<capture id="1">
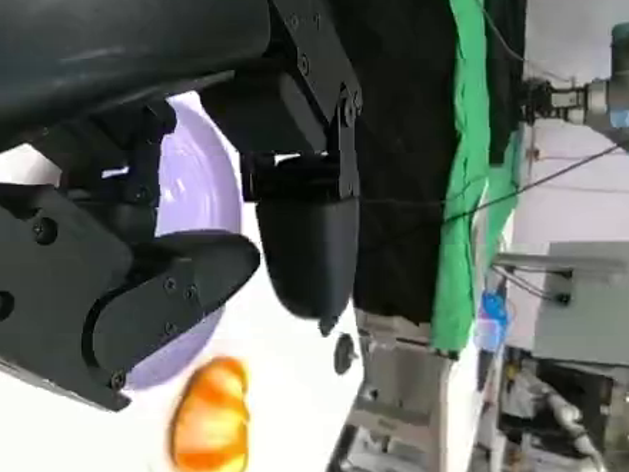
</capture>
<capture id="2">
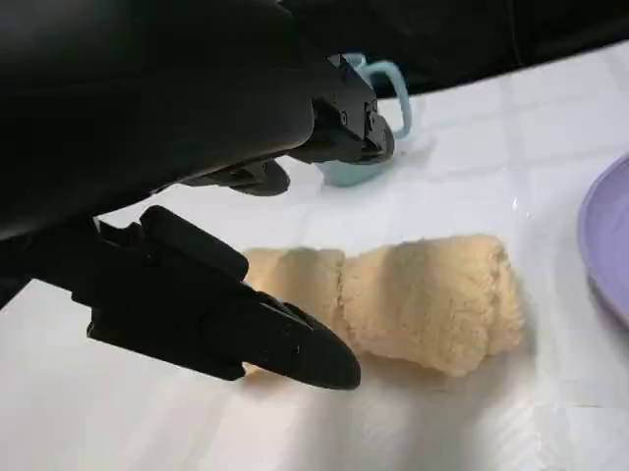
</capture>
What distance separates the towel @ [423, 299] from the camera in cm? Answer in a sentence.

That's 17.6 cm.

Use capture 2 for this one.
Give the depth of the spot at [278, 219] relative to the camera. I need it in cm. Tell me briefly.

40.0 cm.

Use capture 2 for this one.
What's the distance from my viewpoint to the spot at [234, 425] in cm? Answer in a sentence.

The camera is 22.9 cm from the spot at [234, 425].

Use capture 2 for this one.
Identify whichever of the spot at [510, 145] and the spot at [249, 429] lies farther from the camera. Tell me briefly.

the spot at [510, 145]

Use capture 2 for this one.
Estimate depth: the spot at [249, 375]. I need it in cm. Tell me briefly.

Looks like 25.5 cm.

